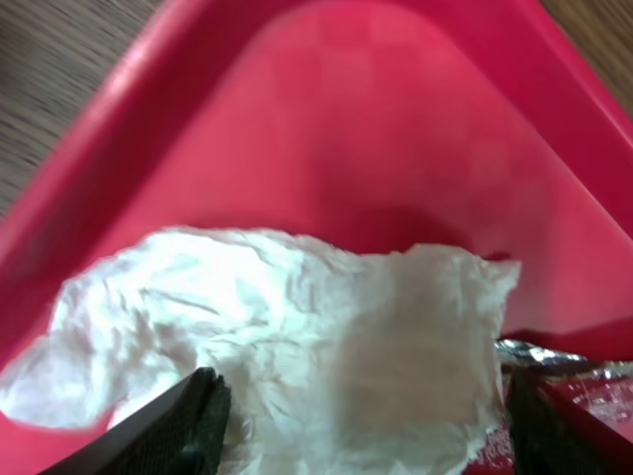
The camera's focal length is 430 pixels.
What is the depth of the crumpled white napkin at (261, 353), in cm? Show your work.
Physical span ≈ 11.6 cm
Endpoints: (45, 334), (500, 374)
Apparent span = sqrt((500 - 45)^2 + (374 - 334)^2) = 457 px
Distance from the camera = focal length * physical span / apparent span = 430 * 11.6 / 457 = 10.9 cm
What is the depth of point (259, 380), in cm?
10.4
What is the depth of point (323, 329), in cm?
10.8
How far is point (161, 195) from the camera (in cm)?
10.3
